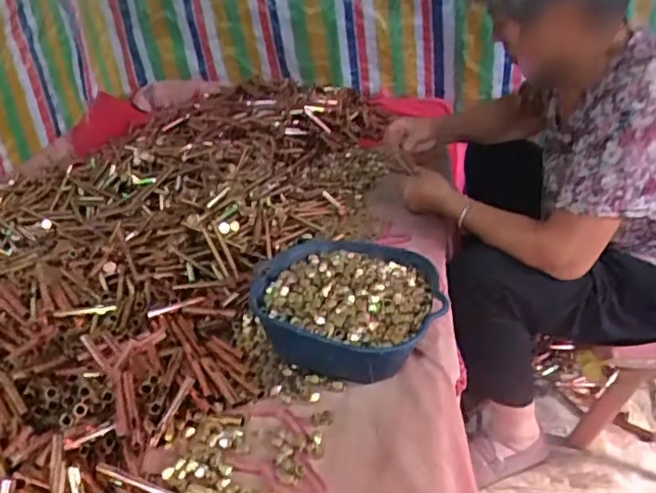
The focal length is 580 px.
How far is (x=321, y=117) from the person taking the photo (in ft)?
4.769

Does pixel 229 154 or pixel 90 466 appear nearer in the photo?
pixel 90 466

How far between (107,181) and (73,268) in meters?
0.356

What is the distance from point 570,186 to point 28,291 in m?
0.801

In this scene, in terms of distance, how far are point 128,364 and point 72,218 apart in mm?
580

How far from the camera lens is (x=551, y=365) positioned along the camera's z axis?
52.34 inches

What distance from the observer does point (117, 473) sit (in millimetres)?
561

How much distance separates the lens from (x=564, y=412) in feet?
4.125

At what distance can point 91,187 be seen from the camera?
47.05 inches

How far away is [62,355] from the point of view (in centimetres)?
74.1

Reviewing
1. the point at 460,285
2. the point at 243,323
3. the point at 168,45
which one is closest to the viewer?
the point at 243,323

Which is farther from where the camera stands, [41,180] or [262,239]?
[41,180]

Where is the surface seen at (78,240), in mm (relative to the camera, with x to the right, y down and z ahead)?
(-451, -10, 1055)

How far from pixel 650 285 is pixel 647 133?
0.863 ft

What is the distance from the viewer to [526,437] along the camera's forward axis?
106.9cm

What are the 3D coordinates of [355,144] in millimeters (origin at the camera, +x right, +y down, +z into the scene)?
(67, -249, 1424)

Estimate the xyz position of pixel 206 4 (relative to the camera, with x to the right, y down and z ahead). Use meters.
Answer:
(-0.305, -0.605, 1.460)

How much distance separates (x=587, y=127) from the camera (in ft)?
2.867

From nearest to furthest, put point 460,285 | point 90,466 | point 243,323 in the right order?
1. point 90,466
2. point 243,323
3. point 460,285

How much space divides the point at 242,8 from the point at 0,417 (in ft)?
3.791

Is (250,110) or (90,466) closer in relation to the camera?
(90,466)

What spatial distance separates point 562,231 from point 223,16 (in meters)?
1.049

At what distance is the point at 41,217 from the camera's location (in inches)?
44.21
